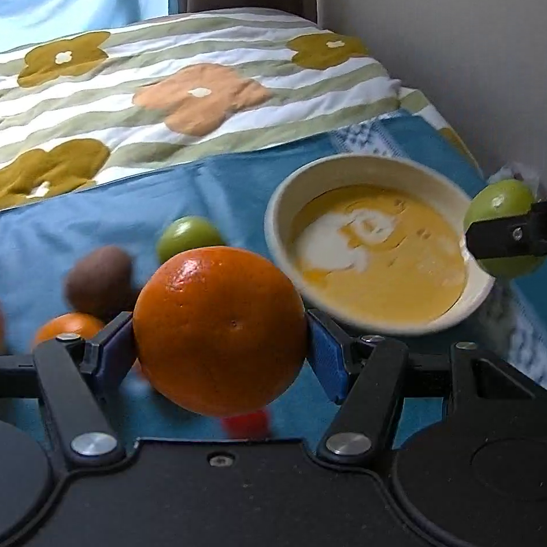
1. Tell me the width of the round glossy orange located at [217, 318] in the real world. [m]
0.054 m
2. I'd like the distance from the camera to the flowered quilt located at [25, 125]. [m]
Roughly 0.906 m.
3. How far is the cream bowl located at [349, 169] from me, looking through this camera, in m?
The camera is 0.415 m from the cream bowl located at [349, 169].
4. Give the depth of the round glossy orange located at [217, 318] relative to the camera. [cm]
About 12.2 cm.
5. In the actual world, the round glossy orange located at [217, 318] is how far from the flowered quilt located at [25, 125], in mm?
Roughly 939 mm.
